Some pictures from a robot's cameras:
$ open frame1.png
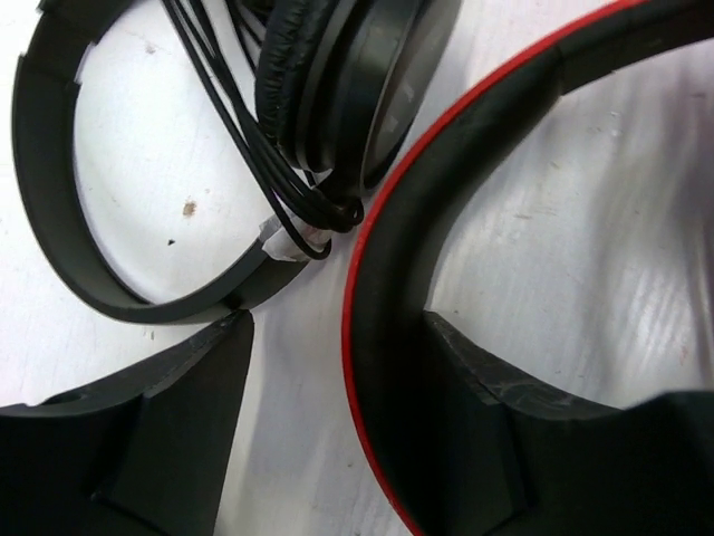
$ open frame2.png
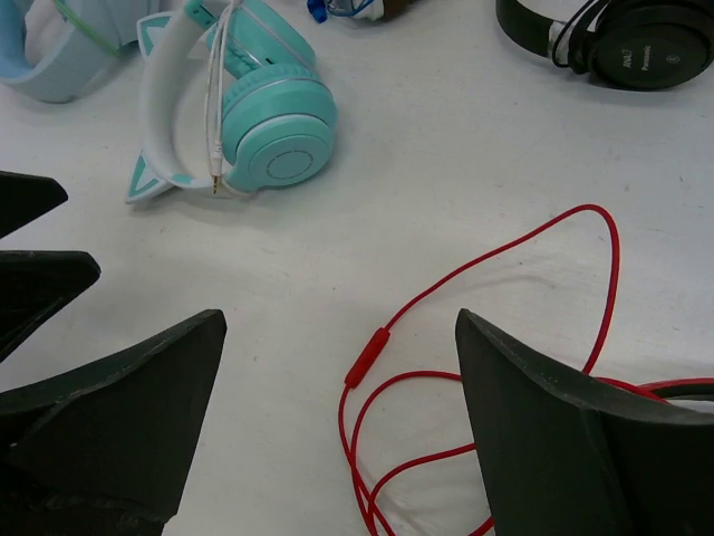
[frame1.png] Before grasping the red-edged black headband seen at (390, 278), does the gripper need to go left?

no

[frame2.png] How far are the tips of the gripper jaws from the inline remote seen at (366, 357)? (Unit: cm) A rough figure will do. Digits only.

13

